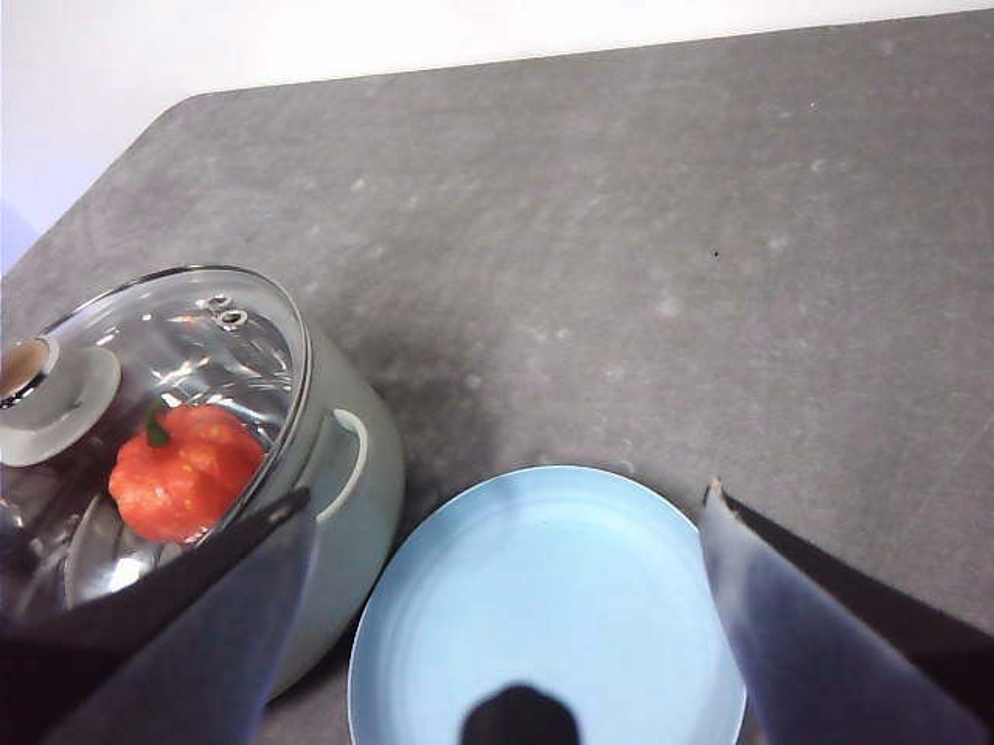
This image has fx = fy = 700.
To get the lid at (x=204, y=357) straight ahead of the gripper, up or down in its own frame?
down

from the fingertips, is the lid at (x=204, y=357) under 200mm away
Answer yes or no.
no

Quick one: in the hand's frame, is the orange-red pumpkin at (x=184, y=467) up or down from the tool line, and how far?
down by 119mm

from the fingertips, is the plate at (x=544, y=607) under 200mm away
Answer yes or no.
no

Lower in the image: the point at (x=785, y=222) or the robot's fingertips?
the robot's fingertips

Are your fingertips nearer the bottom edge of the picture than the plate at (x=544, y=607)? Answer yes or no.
no

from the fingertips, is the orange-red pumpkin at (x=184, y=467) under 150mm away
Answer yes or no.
no

